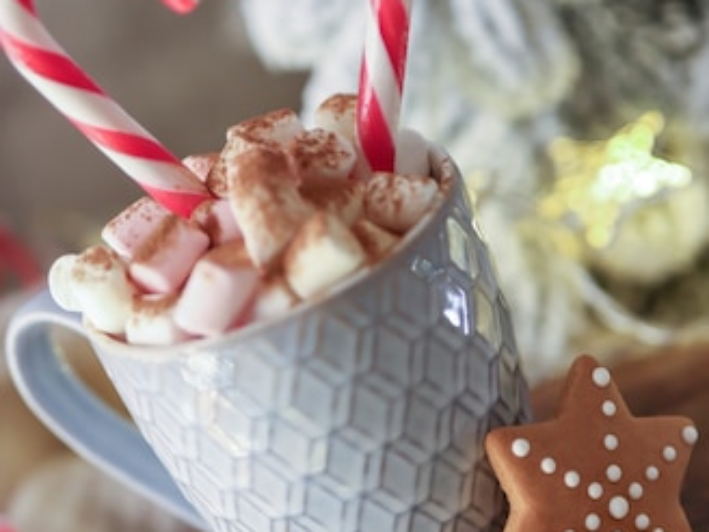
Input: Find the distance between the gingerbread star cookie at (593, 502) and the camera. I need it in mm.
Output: Looks like 436 millimetres.
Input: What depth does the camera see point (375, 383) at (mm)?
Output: Point (375, 383) sits about 416 millimetres away.
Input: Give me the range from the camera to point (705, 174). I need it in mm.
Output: Approximately 582 millimetres.
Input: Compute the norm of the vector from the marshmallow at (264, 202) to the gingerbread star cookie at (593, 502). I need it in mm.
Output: Somewhere around 97 millimetres.
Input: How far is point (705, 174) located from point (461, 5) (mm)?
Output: They're about 88 millimetres apart.
